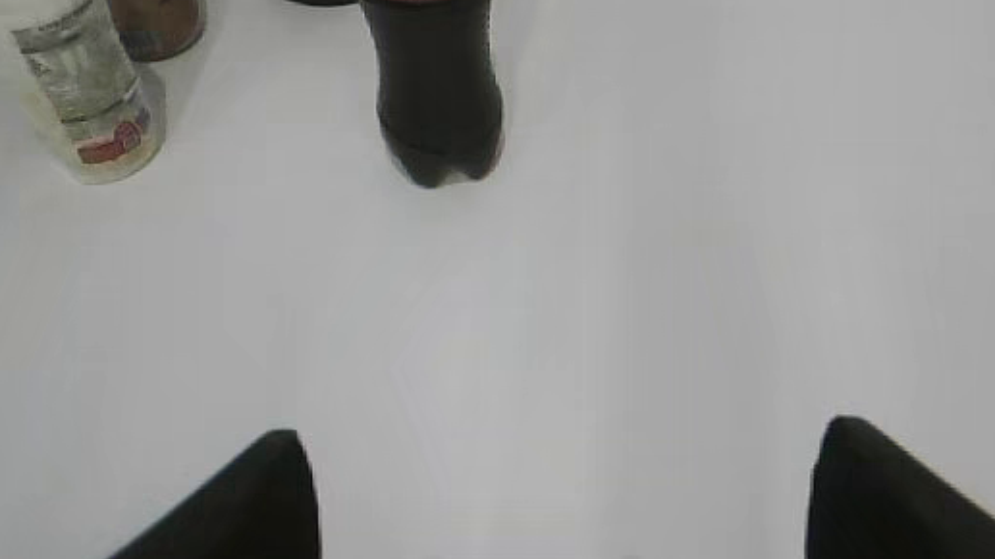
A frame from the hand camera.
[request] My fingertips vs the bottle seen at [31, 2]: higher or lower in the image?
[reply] Lower
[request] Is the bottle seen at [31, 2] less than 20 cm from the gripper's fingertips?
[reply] No
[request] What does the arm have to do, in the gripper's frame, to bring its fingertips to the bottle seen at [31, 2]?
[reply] Left 20.4 cm, up 2.6 cm and forward 29.3 cm
